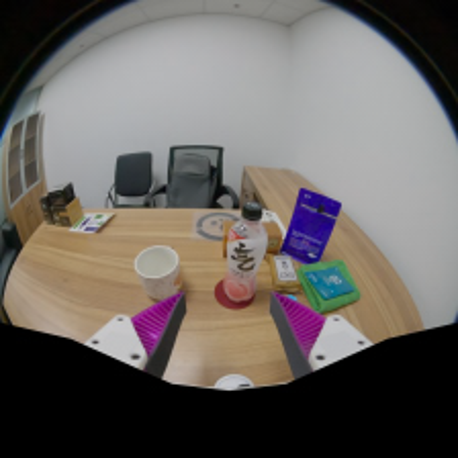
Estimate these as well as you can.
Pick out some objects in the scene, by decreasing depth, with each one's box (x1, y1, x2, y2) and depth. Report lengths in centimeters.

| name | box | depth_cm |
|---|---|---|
| black office chair | [104, 151, 153, 209] | 134.1 |
| black office chair | [153, 145, 239, 209] | 116.9 |
| brown cardboard box | [223, 221, 282, 258] | 45.0 |
| purple pouch | [280, 188, 341, 264] | 42.8 |
| red round coaster | [215, 280, 256, 309] | 37.1 |
| blue packet | [305, 268, 354, 301] | 36.7 |
| white cup | [135, 245, 182, 301] | 36.6 |
| green cloth | [296, 260, 360, 315] | 32.6 |
| pink beverage bottle | [223, 202, 268, 303] | 26.3 |

